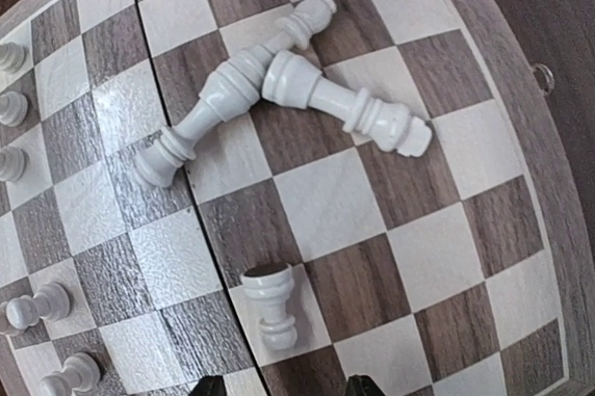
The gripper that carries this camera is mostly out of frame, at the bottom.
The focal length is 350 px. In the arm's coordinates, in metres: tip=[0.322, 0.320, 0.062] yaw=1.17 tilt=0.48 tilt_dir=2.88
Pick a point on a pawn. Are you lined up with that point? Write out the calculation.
Pawn: at (81, 374)
Going straight down, the gripper lands at: (290, 365)
Gap right in the image ≈ -0.082 m
Gap up in the image ≈ -0.010 m
Image right, in the arm's axes = (cos(yaw), sin(yaw)) = (cos(1.17), sin(1.17)) = (0.390, 0.921)
Image up, in the arm's axes = (-sin(yaw), cos(yaw)) = (-0.921, 0.390)
Move = gap right × image right + gap up × image up = -0.082 × (0.390, 0.921) + (-0.010) × (-0.921, 0.390) = (-0.023, -0.079) m
New position = tip + move = (0.322, 0.320) + (-0.023, -0.079) = (0.299, 0.241) m
Length of the move = √((-0.023)² + (-0.079)²) = 0.082 m
Lined up (within 0.02 m)? 0.082 ≥ 0.02, so no
